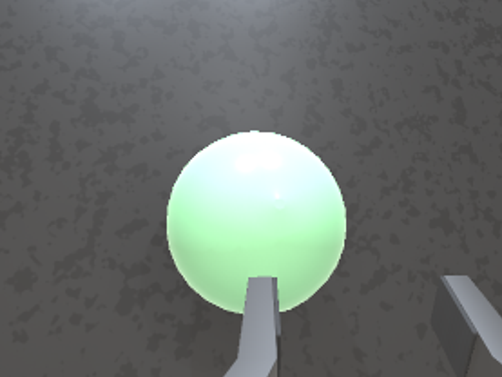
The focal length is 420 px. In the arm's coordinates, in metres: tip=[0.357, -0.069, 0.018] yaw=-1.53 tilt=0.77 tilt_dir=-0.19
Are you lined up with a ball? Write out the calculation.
Ball: at (256, 220)
Going straight down, the gripper lands at: (301, 296)
Gap right in the image ≈ -0.019 m
Gap up in the image ≈ 0.023 m
Image right, in the arm's axes = (cos(yaw), sin(yaw)) = (cos(-1.53), sin(-1.53)) = (0.041, -0.999)
Image up, in the arm's axes = (-sin(yaw), cos(yaw)) = (0.999, 0.041)
Move = gap right × image right + gap up × image up = -0.019 × (0.041, -0.999) + 0.023 × (0.999, 0.041) = (0.022, 0.020) m
Target = tip + move = (0.357, -0.069) + (0.022, 0.020) = (0.379, -0.049) m
Distance to move = √(0.022² + 0.020²) = 0.030 m
Lined up (within 0.02 m)? 0.030 ≥ 0.02, so no
